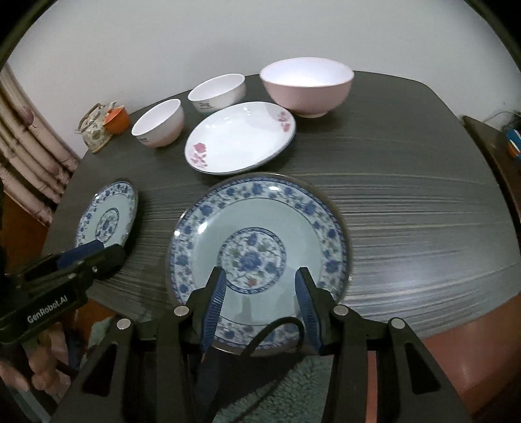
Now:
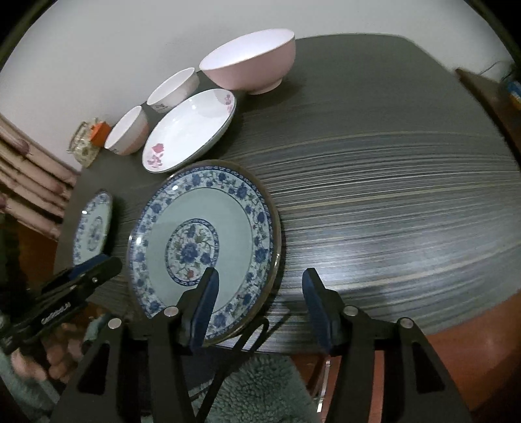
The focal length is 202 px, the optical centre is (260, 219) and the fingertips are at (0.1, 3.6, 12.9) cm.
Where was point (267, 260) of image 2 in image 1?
[341, 271]
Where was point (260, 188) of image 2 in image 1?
[332, 208]
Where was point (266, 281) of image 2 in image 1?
[342, 289]
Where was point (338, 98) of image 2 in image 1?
[378, 138]
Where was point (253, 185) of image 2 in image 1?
[324, 205]
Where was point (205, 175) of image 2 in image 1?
[268, 186]
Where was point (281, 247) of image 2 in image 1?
[352, 261]
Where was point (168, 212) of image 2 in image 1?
[222, 217]
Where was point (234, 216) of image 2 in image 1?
[302, 230]
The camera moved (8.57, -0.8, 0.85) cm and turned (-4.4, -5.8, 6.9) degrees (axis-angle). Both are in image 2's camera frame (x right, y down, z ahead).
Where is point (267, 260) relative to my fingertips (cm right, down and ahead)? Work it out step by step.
Match in image 1: (341, 271)
Lens distortion: too large to triangulate
Depth ≈ 14.8 cm
Right of the camera = (x - centre x) * depth / focal length = (267 - 260) * 14.8 / 202 = 0.5 cm
Down from the camera = (y - centre y) * depth / focal length = (260 - 219) * 14.8 / 202 = 3.0 cm
From the fingertips = (right, down, depth) - fingertips = (0.5, 3.0, 14.8) - (0.1, 3.6, 12.9) = (0.4, -0.6, 1.9) cm
Between the fingers? no
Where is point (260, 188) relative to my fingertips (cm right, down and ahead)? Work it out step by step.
Match in image 1: (332, 208)
Lens distortion: small
Corrected for the turn = (332, 208) rotated by (4.4, 5.8, -6.9) degrees = (354, 181)
Disparity in x = 354 - 260 = 94 px
Pixels from centre = 354 - 260 = 94 px
Depth = (focal length * move right - pixels from centre * move ahead) / disparity = (202 * 8.57 - 94 * 0.85) / 94 = (1731.14 - 79.9) / 94 = 1651.24 / 94 = 17.6 cm
Right of the camera = (x - centre x) * depth / focal length = (260 - 260) * 17.6 / 202 = 0.0 cm
Down from the camera = (y - centre y) * depth / focal length = (188 - 219) * 17.6 / 202 = -2.7 cm
From the fingertips = (right, down, depth) - fingertips = (0.0, -2.7, 17.6) - (0.1, 3.6, 12.9) = (-0.1, -6.3, 4.7) cm
Between the fingers? no
